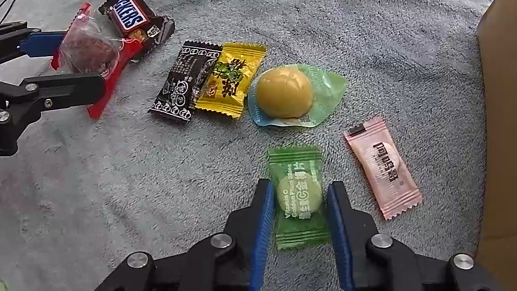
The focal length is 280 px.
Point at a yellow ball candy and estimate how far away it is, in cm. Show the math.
Location: (285, 92)
Edges: (255, 96), (313, 90)
Size in pixels = √((313 − 255)² + (96 − 90)²) = 58 px
Physical size ≈ 2.8 cm
Distance from the camera = focal length × physical size / size in pixels = 280 × 2.8 / 58 = 13.5 cm
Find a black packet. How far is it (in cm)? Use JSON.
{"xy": [184, 83], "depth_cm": 13.7}
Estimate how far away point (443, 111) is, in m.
0.137
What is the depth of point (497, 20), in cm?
12.6
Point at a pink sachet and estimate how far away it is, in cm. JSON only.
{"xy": [383, 168], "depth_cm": 12.1}
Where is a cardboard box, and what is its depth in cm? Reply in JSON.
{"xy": [514, 105], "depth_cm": 10.1}
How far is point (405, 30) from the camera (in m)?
0.159
